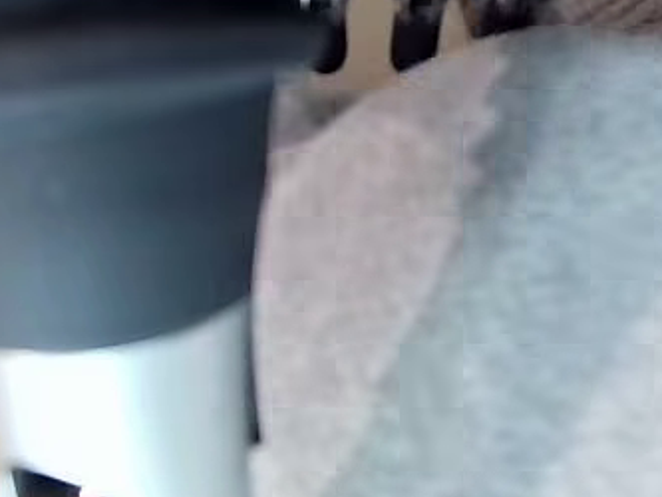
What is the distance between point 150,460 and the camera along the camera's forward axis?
0.083m

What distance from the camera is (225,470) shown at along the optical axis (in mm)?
92

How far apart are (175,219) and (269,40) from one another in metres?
0.024

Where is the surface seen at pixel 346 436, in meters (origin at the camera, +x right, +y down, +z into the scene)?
(0.003, 0.034, 0.112)

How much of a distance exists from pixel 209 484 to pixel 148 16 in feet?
0.217

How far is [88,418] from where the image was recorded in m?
0.077

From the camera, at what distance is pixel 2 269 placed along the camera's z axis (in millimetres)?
65

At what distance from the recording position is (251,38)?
0.062 meters

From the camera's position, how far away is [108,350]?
0.240 feet

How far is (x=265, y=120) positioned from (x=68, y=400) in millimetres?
43

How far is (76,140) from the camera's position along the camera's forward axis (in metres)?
0.058

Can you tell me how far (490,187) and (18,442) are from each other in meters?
0.087

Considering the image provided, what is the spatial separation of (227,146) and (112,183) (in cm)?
1.5

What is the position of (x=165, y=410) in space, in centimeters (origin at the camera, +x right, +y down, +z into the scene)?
(-2.2, 2.1, 8.1)

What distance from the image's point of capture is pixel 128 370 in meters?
0.076

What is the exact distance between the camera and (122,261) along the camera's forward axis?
70 mm

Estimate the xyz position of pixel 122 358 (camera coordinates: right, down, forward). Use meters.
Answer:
(-0.026, 0.013, 0.075)

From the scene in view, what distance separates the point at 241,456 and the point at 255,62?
6.1 centimetres
